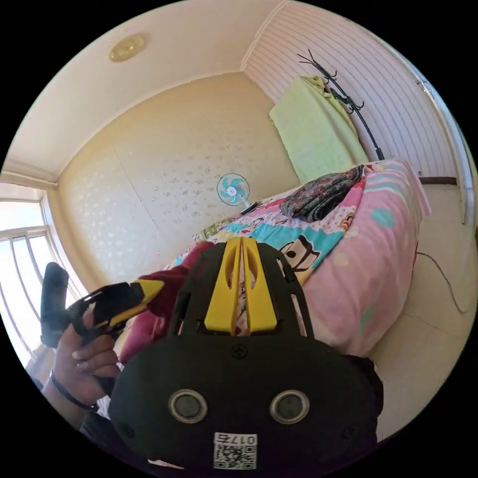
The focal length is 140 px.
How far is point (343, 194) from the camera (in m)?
0.381
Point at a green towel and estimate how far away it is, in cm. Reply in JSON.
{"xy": [319, 138], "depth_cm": 132.5}
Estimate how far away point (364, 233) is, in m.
0.218
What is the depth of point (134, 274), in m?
1.640
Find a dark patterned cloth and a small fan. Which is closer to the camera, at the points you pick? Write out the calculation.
Dark patterned cloth: pixel (312, 201), depth: about 43.0 cm
Small fan: pixel (233, 189), depth: about 155.8 cm
Compare the depths: 43.0 < 155.8
Closer: dark patterned cloth
